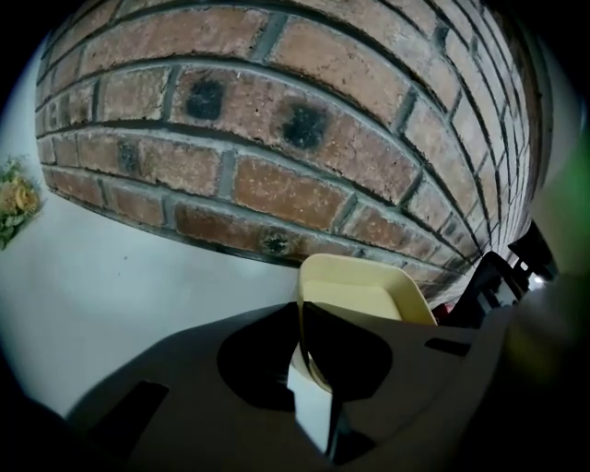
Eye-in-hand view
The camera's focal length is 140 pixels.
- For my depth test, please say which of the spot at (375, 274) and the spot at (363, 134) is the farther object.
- the spot at (375, 274)
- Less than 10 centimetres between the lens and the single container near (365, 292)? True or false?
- false
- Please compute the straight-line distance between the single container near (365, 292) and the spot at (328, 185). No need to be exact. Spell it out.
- thirteen centimetres
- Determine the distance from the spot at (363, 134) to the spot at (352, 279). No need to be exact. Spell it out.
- fifteen centimetres
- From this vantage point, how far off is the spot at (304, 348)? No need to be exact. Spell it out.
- nine centimetres
